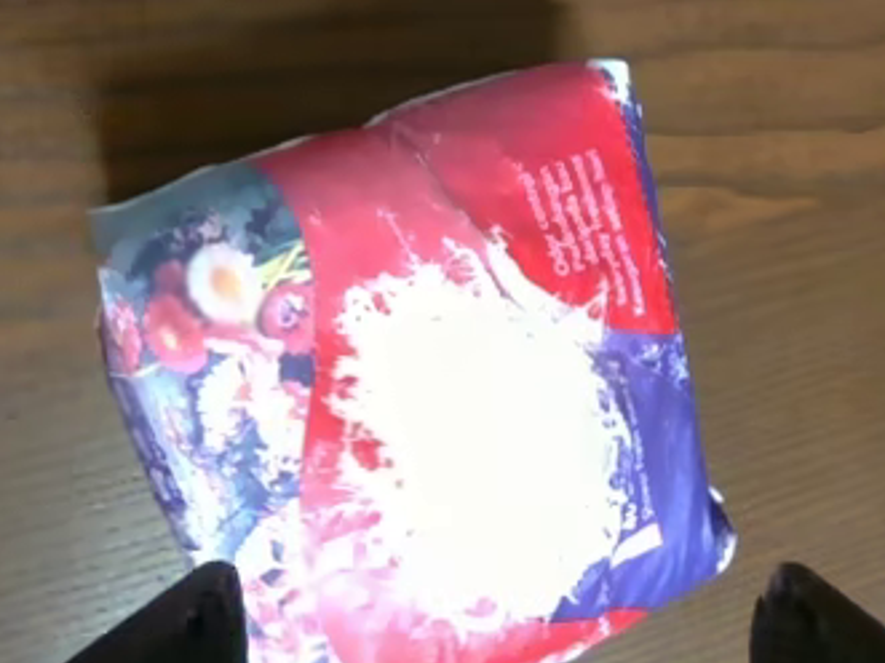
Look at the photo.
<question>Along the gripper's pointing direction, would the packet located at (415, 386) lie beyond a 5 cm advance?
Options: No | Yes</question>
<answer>Yes</answer>
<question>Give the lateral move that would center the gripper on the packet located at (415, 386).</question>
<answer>left 1.5 cm</answer>
